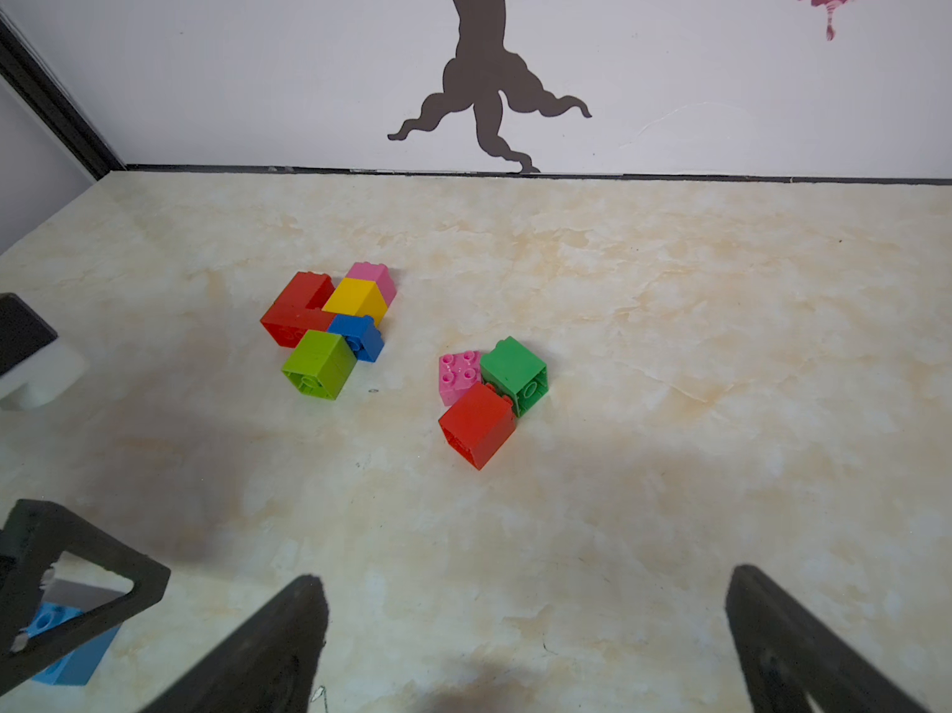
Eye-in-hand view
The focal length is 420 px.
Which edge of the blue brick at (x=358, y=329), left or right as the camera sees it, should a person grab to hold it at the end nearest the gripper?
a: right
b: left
a

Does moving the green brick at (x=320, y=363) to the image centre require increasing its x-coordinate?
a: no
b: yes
b

